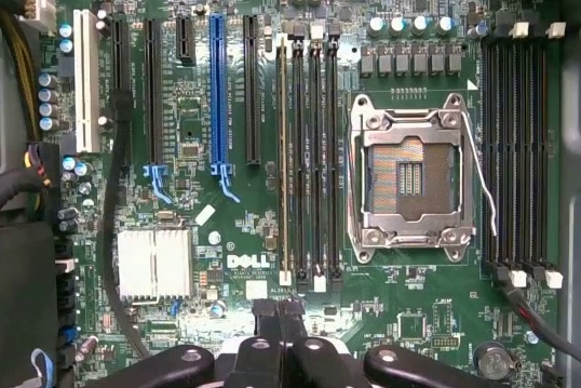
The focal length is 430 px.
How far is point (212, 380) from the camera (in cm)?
9.8
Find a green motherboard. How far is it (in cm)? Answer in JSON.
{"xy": [259, 218], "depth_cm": 26.7}
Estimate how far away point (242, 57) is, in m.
0.265
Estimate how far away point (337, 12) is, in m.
0.261
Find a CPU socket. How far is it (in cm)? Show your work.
Location: (410, 157)
Edges: (409, 110), (410, 248)
Apparent span = √((410 - 409)² + (248 - 110)²) = 138 px
Real span ≈ 8.4 cm
Distance from the camera = focal length · real span / apparent span = 430 · 8.4 / 138 = 26.2 cm
